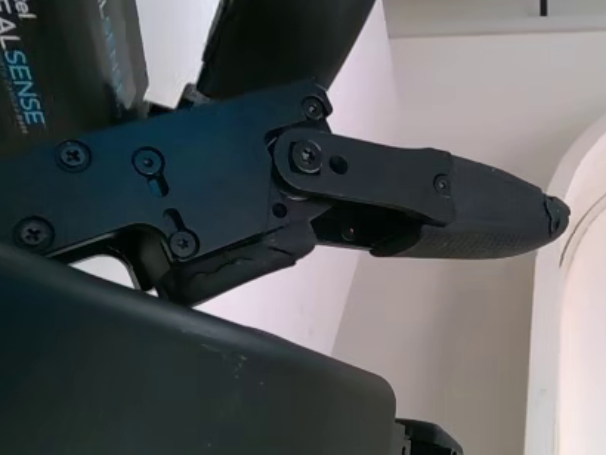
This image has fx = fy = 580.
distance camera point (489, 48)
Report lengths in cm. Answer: ~117.2 cm
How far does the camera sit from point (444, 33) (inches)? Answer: ~48.4 in
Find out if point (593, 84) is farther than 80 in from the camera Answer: no
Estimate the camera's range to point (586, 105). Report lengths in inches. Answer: ~40.5 in
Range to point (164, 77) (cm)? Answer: ~42.1 cm
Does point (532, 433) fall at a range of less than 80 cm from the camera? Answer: yes
